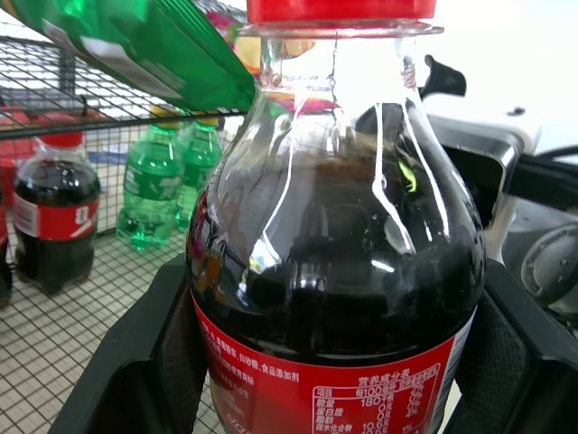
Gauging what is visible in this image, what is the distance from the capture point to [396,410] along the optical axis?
6.2 cm

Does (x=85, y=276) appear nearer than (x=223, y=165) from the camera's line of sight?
No

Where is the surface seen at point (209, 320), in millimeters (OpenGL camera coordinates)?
(-14, -18, -64)

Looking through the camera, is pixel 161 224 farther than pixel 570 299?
Yes

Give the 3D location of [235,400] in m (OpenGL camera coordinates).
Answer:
(-0.010, -0.035, -0.068)

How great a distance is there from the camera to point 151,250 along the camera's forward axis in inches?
16.21

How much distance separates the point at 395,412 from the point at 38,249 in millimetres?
315

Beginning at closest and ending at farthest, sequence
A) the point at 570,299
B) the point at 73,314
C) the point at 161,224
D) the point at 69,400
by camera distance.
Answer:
the point at 69,400
the point at 570,299
the point at 73,314
the point at 161,224

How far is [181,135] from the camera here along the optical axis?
380 mm

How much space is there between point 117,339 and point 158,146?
0.329 metres

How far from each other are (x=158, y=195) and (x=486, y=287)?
0.357 meters

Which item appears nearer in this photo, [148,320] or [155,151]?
[148,320]

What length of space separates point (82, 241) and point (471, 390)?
0.319m

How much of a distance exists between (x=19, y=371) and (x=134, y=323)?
273mm

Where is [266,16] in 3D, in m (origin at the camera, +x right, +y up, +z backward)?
(-0.003, 0.035, -0.061)

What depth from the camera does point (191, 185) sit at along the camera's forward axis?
0.406 m

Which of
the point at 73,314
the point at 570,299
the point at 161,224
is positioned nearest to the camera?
the point at 570,299

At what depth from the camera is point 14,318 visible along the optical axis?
29.0cm

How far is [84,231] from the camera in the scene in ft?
0.992

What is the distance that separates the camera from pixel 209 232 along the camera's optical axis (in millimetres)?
65

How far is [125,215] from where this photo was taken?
38.7cm

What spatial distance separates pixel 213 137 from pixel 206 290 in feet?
1.214

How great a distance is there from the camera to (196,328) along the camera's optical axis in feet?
0.245
